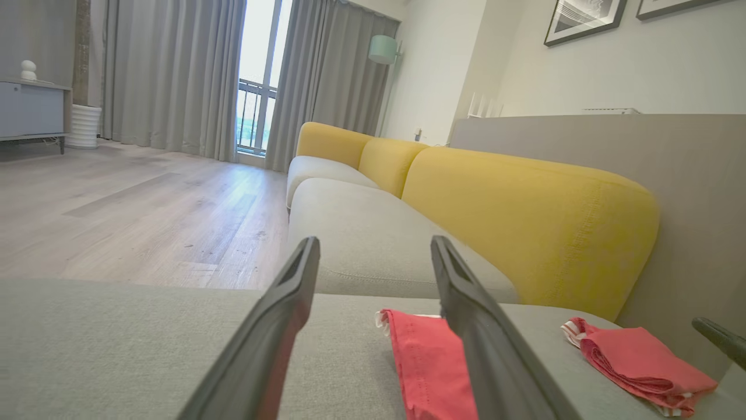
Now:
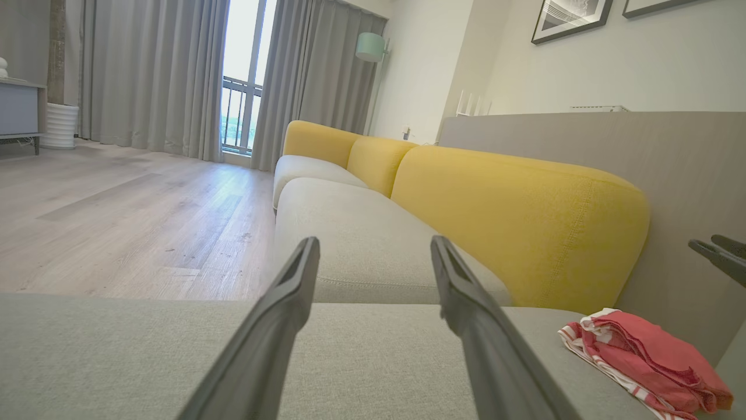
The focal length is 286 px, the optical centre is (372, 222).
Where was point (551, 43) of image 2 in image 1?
[564, 45]
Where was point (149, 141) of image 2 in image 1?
[167, 141]
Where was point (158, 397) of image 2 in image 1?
[194, 367]
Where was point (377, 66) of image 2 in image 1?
[389, 68]
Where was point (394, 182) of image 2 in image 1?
[405, 183]
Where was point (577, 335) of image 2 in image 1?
[580, 329]
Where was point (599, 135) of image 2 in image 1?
[610, 137]
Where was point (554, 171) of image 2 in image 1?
[563, 173]
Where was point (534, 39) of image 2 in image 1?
[546, 41]
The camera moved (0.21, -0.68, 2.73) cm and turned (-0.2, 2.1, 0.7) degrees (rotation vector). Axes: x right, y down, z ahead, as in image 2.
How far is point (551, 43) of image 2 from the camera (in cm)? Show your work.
In image 1: (564, 45)
Lens distortion: small
Corrected for the turn = (564, 45) rotated by (0.2, -2.1, -0.7) degrees = (547, 46)
Disparity in x = 547 - 551 = -4 px, too small to triangulate
Depth by eye ~ 147.6 cm
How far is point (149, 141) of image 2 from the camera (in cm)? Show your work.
In image 1: (167, 141)
Lens distortion: small
Corrected for the turn = (167, 141) rotated by (0.2, -2.1, -0.7) degrees = (149, 140)
Disparity in y = 140 - 141 = -1 px, too small to triangulate
Depth by eye ~ 299.5 cm
